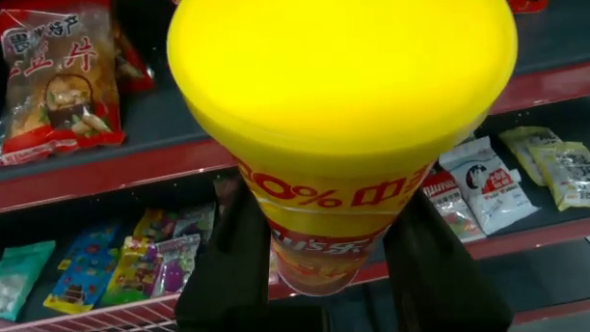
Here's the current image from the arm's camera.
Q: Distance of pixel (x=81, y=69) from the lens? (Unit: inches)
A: 16.5 inches
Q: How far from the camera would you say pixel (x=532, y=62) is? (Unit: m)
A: 0.370 meters
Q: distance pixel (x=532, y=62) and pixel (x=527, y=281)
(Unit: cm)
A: 90.6 centimeters
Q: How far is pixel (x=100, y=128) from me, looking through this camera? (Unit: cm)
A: 40.4 centimeters
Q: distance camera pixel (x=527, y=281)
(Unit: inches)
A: 38.4 inches
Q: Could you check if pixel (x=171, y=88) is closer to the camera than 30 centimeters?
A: No
